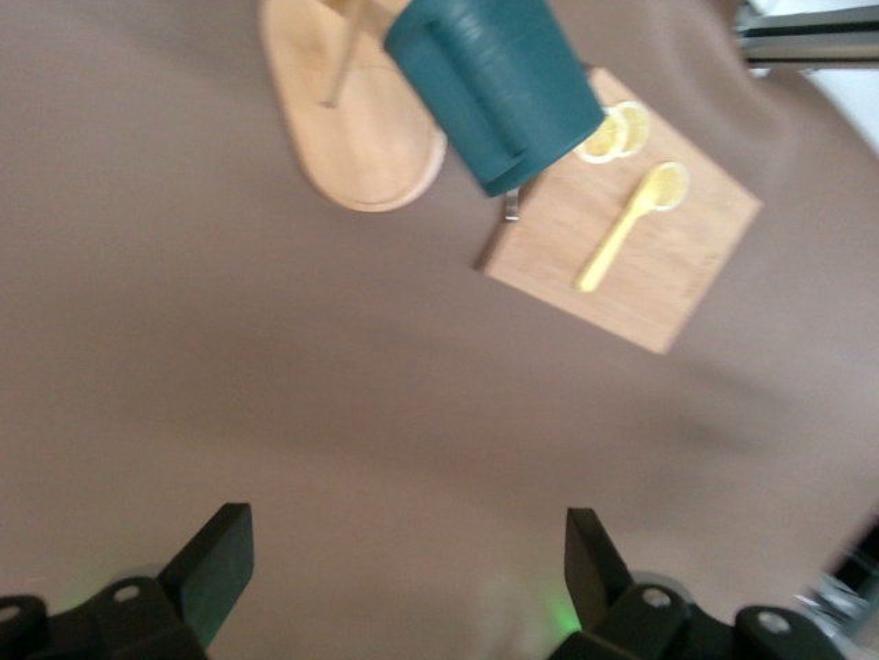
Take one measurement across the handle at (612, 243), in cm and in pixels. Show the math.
Physical size ≈ 11.5 cm
Endpoints: (581, 290), (637, 206)
Size in the image = √((637 − 581)² + (290 − 206)²) = 101 px
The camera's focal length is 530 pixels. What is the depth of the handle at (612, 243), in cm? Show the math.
Depth = focal length × physical size ÷ size in the image = 530 × 11.5 ÷ 101 = 60.3 cm
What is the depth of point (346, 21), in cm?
44.1
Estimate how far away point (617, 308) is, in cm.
68.6
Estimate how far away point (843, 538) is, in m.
1.343
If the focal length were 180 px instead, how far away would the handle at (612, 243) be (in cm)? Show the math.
Depth = focal length × physical size ÷ size in the image = 180 × 11.5 ÷ 101 = 20.5 cm
